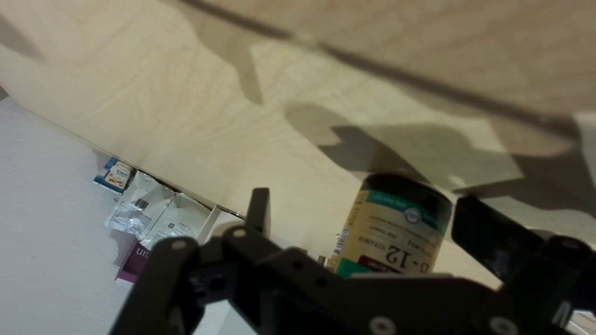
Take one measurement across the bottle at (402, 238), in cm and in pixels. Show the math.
Real size ≈ 4.3 cm
Edges: (347, 216), (438, 253)
Apparent size = √((438 - 347)² + (253 - 216)²) = 98 px
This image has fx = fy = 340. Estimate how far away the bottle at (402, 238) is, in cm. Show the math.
Depth = focal length · real size / apparent size = 340 · 4.3 / 98 = 14.9 cm
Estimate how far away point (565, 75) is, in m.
0.078
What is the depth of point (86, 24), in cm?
16.9
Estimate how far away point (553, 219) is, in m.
0.144
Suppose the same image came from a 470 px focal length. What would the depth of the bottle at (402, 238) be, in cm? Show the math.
Depth = focal length · real size / apparent size = 470 · 4.3 / 98 = 20.6 cm
